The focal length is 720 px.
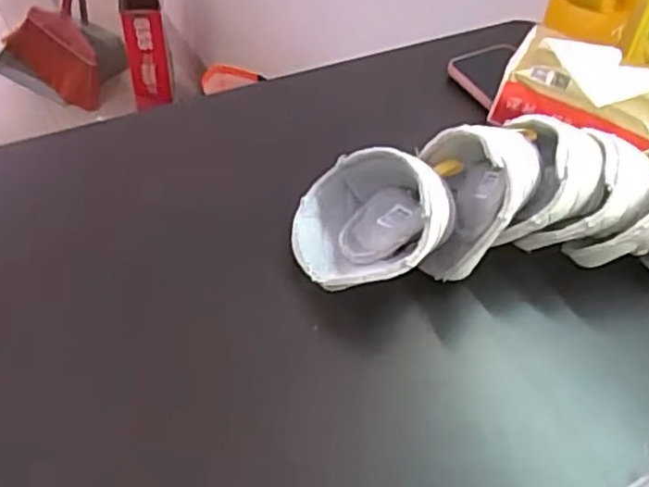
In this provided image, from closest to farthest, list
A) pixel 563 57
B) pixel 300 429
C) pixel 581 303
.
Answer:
pixel 300 429 < pixel 581 303 < pixel 563 57

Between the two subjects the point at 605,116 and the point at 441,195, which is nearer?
the point at 441,195

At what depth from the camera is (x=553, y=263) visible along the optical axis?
481 millimetres

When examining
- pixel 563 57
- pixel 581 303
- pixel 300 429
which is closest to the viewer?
pixel 300 429

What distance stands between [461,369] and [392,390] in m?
0.04

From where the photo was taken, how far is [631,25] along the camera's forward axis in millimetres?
578

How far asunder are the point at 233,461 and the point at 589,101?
34.9 cm

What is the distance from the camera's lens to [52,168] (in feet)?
1.71

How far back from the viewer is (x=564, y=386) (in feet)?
1.38

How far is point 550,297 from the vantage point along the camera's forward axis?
0.47 m

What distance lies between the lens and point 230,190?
0.55 meters

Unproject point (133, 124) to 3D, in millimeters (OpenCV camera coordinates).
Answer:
(-143, -90, 550)

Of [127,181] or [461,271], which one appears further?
[127,181]

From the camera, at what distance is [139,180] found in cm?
53.5

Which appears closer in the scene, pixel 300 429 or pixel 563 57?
pixel 300 429

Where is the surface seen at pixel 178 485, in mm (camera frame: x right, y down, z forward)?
(-80, 135, 410)

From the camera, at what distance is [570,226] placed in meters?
0.44

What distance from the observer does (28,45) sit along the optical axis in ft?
6.16

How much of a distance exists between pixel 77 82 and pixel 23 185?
146.2cm

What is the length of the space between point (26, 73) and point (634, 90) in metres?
1.76

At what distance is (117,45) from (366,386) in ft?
5.63

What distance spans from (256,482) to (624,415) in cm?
21.4

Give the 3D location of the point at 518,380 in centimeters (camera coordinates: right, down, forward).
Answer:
(11.4, 8.0, 41.6)
